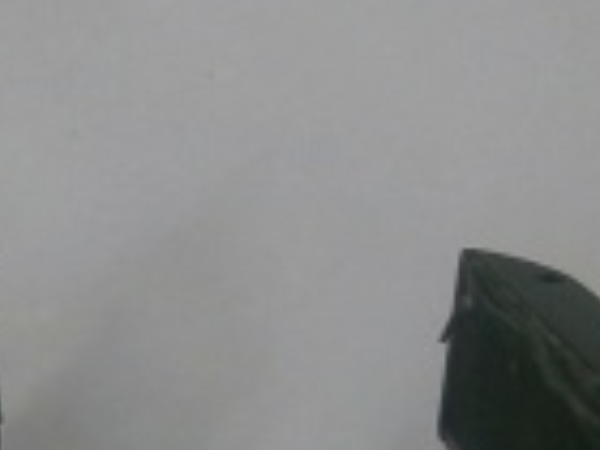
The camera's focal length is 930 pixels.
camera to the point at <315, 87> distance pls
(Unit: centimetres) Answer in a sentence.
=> The point at <315, 87> lies at roughly 17.4 centimetres from the camera.
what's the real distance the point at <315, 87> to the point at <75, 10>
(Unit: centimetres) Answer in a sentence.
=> The point at <75, 10> lies at a distance from the point at <315, 87> of about 4.5 centimetres.
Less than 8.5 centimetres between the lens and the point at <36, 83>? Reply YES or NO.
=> NO.
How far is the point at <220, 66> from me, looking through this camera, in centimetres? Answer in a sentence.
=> Along the camera's viewing axis, the point at <220, 66> is 16.9 centimetres out.
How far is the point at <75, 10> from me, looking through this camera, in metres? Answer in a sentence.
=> The point at <75, 10> sits 0.164 metres from the camera.
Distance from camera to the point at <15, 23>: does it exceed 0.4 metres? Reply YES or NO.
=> NO.
